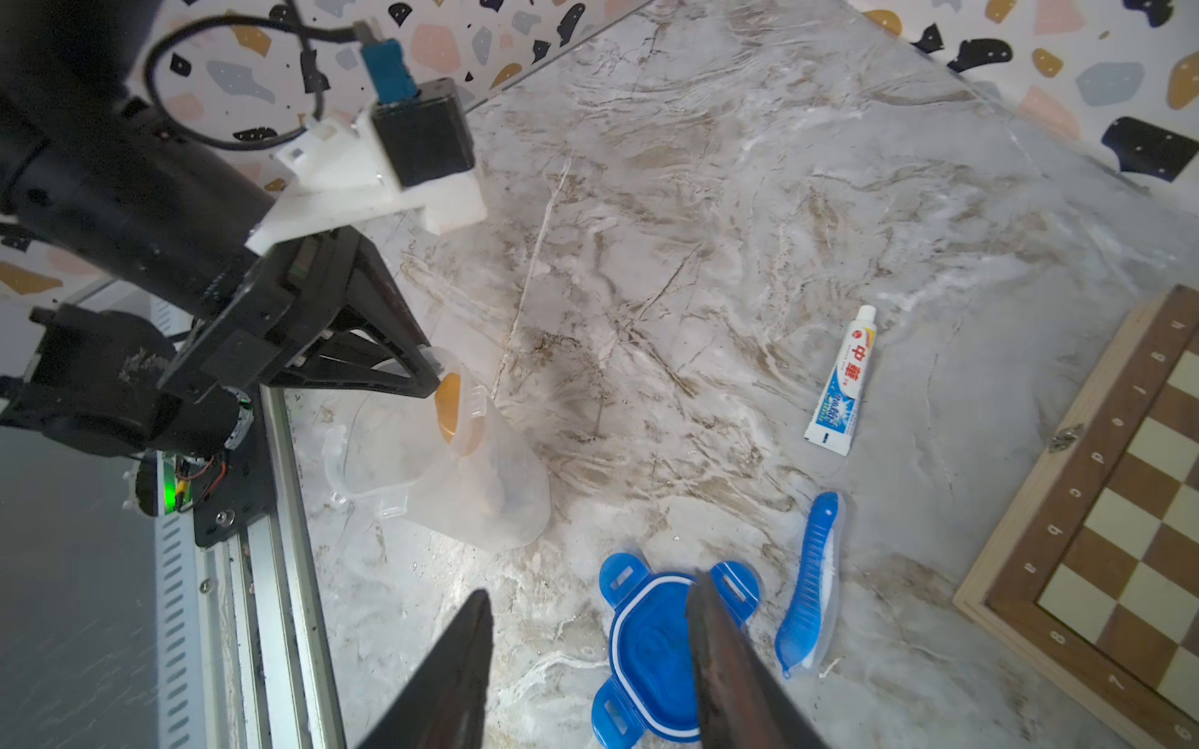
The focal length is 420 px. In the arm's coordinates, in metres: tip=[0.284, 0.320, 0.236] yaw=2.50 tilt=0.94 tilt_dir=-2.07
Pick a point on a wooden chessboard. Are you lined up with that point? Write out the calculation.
Wooden chessboard: pixel (1080, 586)
Where the gripper would land if lowered vertically: (652, 601)
Gap right in the picture ≈ 0.229 m
Gap up in the picture ≈ 0.010 m
Picture right, in the arm's axes = (cos(yaw), sin(yaw)) = (cos(2.50), sin(2.50)) = (-0.801, 0.598)
Picture up, in the arm's axes = (-sin(yaw), cos(yaw)) = (-0.598, -0.801)
Move = gap right × picture right + gap up × picture up = 0.229 × (-0.801, 0.598) + 0.010 × (-0.598, -0.801) = (-0.189, 0.129) m
Goal = tip + move = (0.284, 0.320) + (-0.189, 0.129) = (0.095, 0.449) m
Distance to move = √((-0.189)² + 0.129²) = 0.229 m
Lined up (within 0.02 m)? 0.229 ≥ 0.02, so no
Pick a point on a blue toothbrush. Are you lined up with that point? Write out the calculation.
Blue toothbrush: pixel (805, 633)
Where the gripper would land if lowered vertically: (652, 601)
Gap right in the picture ≈ 0.092 m
Gap up in the picture ≈ -0.015 m
Picture right, in the arm's axes = (cos(yaw), sin(yaw)) = (cos(2.50), sin(2.50)) = (-0.801, 0.598)
Picture up, in the arm's axes = (-sin(yaw), cos(yaw)) = (-0.598, -0.801)
Move = gap right × picture right + gap up × picture up = 0.092 × (-0.801, 0.598) + (-0.015) × (-0.598, -0.801) = (-0.065, 0.067) m
Goal = tip + move = (0.284, 0.320) + (-0.065, 0.067) = (0.219, 0.387) m
Distance to move = √((-0.065)² + 0.067²) = 0.093 m
Lined up (within 0.02 m)? 0.093 ≥ 0.02, so no
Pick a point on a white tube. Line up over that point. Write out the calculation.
White tube: pixel (834, 419)
Where the gripper would land if lowered vertically: (652, 601)
Gap right in the picture ≈ 0.137 m
Gap up in the picture ≈ 0.110 m
Picture right, in the arm's axes = (cos(yaw), sin(yaw)) = (cos(2.50), sin(2.50)) = (-0.801, 0.598)
Picture up, in the arm's axes = (-sin(yaw), cos(yaw)) = (-0.598, -0.801)
Move = gap right × picture right + gap up × picture up = 0.137 × (-0.801, 0.598) + 0.110 × (-0.598, -0.801) = (-0.176, -0.006) m
Goal = tip + move = (0.284, 0.320) + (-0.176, -0.006) = (0.108, 0.314) m
Distance to move = √((-0.176)² + (-0.006)²) = 0.176 m
Lined up before the move (within 0.02 m)? 0.176 ≥ 0.02, so no
